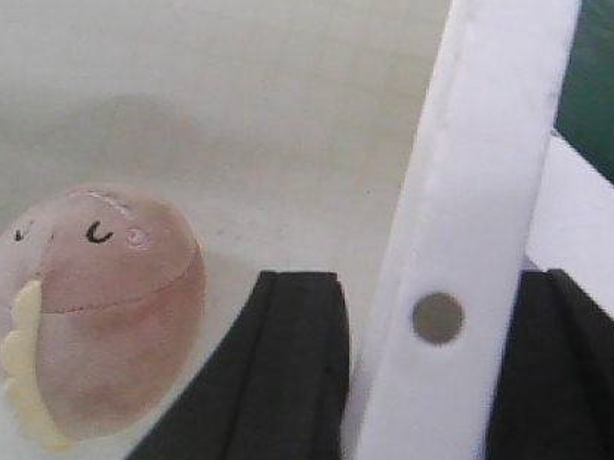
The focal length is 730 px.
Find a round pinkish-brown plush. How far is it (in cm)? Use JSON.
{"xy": [92, 306], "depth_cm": 24.7}
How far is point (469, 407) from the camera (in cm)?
7.8
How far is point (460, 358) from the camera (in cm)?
8.0
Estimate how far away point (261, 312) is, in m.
0.096
